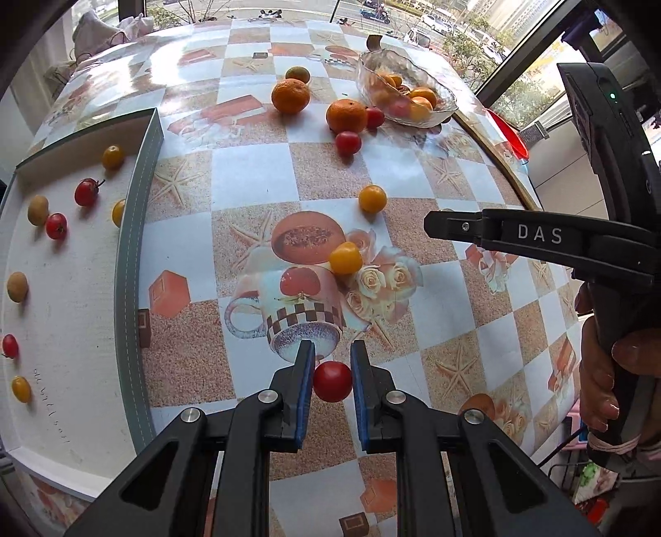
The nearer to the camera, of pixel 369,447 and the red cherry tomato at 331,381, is pixel 369,447.
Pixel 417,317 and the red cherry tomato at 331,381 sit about 102 mm from each other.
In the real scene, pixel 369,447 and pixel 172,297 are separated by 143 mm, point to point.
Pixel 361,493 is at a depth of 135 mm.
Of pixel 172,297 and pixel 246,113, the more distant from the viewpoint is pixel 246,113.
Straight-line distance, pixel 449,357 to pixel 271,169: 206 mm.
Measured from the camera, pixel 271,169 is 184 mm away.
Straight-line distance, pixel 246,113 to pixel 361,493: 333 mm.
